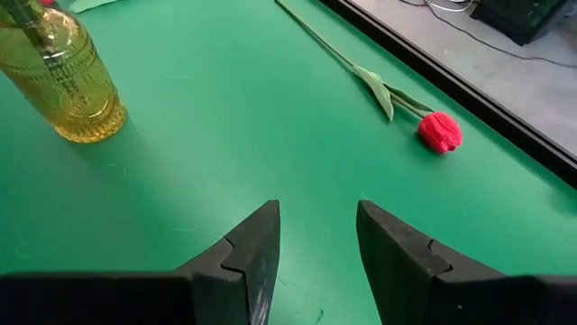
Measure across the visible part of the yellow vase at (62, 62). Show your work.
True size ≈ 6.9 cm
Edge pixels: (24, 96), (91, 37)
Size in pixels = sqrt((91 - 24)^2 + (96 - 37)^2) = 89 px
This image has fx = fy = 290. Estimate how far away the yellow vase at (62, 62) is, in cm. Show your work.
Depth = focal length * true size / size in pixels = 290 * 6.9 / 89 = 22.5 cm
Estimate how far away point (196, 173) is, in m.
0.273
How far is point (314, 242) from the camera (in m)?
0.252
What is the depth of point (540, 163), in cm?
33.4
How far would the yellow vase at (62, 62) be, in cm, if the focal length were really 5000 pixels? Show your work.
Depth = focal length * true size / size in pixels = 5000 * 6.9 / 89 = 387.6 cm
